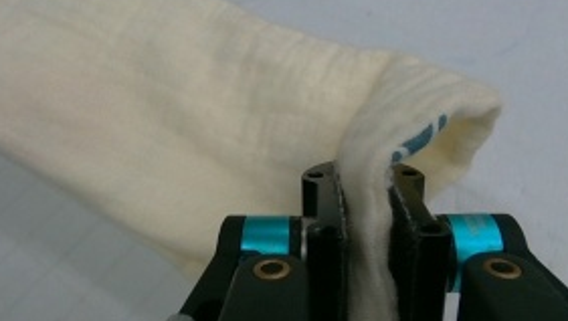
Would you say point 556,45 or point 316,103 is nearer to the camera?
point 316,103

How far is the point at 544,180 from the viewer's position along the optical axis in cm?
16.8

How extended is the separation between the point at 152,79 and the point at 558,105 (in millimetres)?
170

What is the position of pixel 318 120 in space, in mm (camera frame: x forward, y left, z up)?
(117, -9, 11)

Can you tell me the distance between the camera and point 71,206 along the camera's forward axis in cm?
18.3

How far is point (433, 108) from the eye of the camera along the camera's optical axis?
10.9cm

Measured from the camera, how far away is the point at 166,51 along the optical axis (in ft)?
0.431

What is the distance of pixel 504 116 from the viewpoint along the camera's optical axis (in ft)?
0.617

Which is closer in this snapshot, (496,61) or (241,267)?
(241,267)

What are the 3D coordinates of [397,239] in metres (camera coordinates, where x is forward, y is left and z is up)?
(0.084, -0.022, -0.015)

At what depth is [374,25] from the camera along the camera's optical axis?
23.1 centimetres

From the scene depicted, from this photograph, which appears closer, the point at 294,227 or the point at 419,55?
the point at 294,227

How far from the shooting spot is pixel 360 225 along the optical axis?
8.9 centimetres

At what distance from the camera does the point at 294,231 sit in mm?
83

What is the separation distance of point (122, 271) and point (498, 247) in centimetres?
13.5

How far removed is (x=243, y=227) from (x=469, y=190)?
0.382 ft
